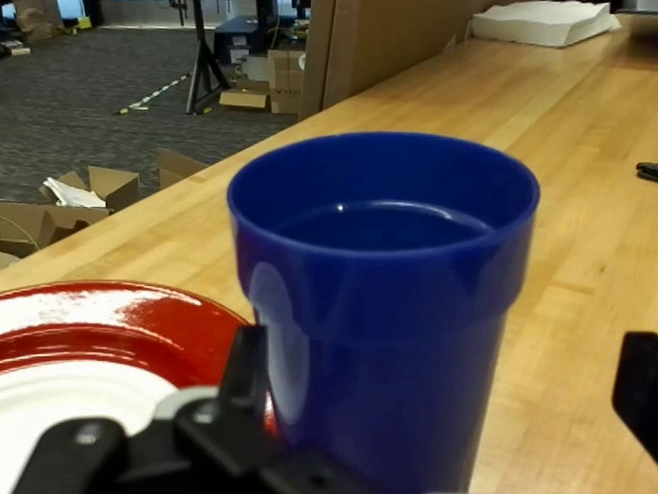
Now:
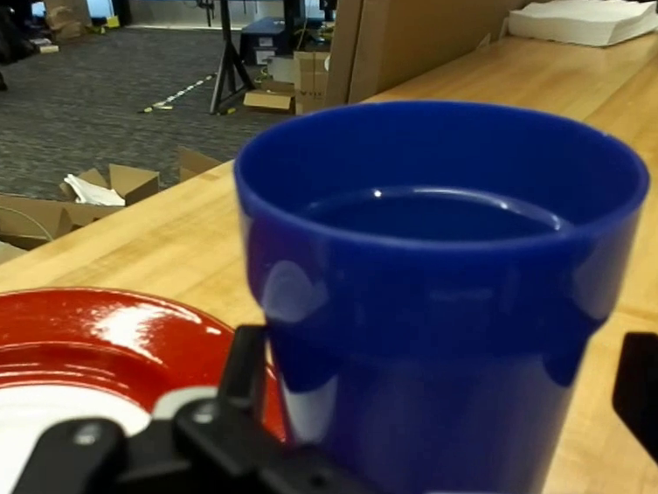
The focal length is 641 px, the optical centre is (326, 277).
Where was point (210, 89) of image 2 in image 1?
[185, 89]
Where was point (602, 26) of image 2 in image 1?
[559, 28]
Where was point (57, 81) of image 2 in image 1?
[30, 84]
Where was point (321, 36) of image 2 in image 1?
[294, 34]
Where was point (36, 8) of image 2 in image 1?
[6, 10]
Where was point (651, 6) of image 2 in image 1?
[605, 7]
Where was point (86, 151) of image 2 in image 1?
[64, 154]
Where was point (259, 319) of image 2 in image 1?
[248, 309]
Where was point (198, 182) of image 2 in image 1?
[188, 184]
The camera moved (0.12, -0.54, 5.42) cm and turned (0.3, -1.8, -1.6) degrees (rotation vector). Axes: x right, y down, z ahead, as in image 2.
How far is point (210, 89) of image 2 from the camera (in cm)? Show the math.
In image 1: (185, 89)
Lens distortion: small
Corrected for the turn = (185, 89) rotated by (-0.3, 1.8, 1.6) degrees = (211, 90)
Parallax in x = 211 - 210 = 1 px, too small to triangulate
Depth ~ 452.6 cm
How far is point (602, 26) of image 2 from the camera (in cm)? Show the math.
In image 1: (559, 28)
Lens distortion: small
Corrected for the turn = (559, 28) rotated by (-0.3, 1.8, 1.6) degrees = (588, 36)
Parallax in x = 588 - 602 = -14 px
Pixels from centre = 588 - 326 = 262 px
Depth = (focal length * move right - pixels from centre * move ahead) / parallax = (641 * 0.12 - 262 * 5.42) / (-14) = (76.92 - 1420.04) / (-14) = -1343.12 / (-14) = 95.9 cm
